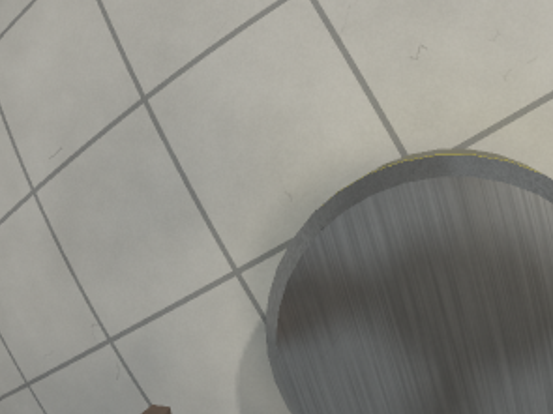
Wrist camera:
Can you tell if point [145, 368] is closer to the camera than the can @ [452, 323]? No
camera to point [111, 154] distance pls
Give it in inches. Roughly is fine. ~6 in
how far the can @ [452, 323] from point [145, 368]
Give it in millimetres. ~114 mm
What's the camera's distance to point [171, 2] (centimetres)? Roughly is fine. ~15 cm
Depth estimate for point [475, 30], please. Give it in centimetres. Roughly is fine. ~12 cm
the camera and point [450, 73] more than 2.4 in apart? Yes
